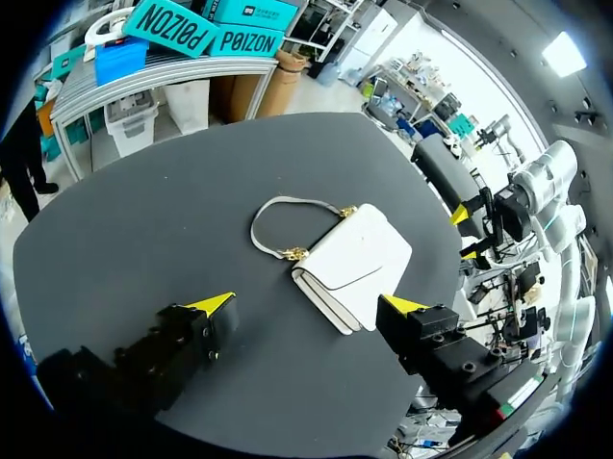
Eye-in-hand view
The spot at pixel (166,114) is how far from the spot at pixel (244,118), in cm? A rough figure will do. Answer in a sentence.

The spot at pixel (166,114) lies at a distance from the spot at pixel (244,118) of about 65 cm.

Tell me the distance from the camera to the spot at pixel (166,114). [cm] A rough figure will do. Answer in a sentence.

The spot at pixel (166,114) sits 102 cm from the camera.

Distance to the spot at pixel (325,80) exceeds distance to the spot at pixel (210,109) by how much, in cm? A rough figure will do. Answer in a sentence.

How much farther the spot at pixel (325,80) is than the spot at pixel (210,109) from the camera: 166 cm.

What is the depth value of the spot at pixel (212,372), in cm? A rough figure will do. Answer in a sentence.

The distance between the camera and the spot at pixel (212,372) comes out to 18 cm.

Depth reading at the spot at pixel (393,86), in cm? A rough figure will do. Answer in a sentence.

The distance from the camera to the spot at pixel (393,86) is 365 cm.

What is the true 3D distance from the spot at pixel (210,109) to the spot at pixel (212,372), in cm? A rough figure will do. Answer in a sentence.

The distance separating the spot at pixel (210,109) and the spot at pixel (212,372) is roughly 168 cm.

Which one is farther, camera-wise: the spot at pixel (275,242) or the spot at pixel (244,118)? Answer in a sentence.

Seen from the camera, of the spot at pixel (275,242) and the spot at pixel (244,118) the further one is the spot at pixel (244,118).

